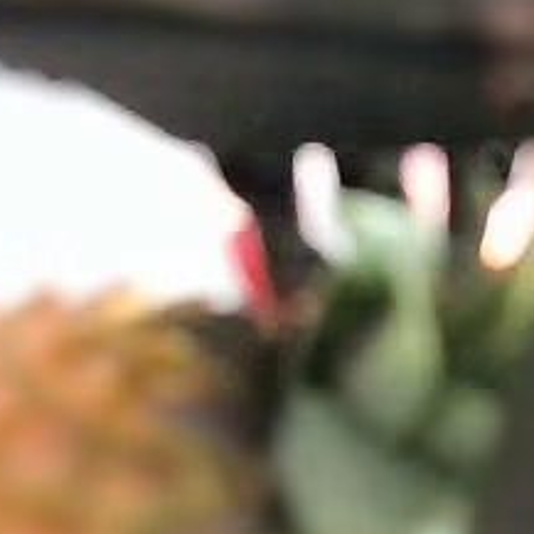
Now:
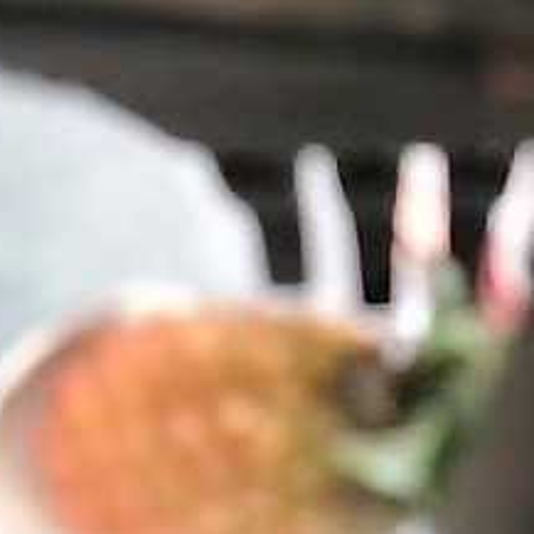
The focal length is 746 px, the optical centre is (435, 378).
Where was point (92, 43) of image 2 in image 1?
on the gripper
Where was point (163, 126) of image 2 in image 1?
on the gripper
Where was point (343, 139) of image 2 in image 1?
on the gripper
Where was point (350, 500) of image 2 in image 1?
moved
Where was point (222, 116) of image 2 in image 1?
on the gripper
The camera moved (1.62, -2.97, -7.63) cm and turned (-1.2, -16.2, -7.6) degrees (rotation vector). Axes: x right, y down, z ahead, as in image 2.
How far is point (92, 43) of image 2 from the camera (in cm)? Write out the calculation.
In image 1: it moves with the camera, so can't triangulate
Depth ≈ 5.3 cm
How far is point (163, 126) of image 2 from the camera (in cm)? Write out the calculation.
In image 1: it moves with the camera, so can't triangulate
Depth ≈ 6.6 cm
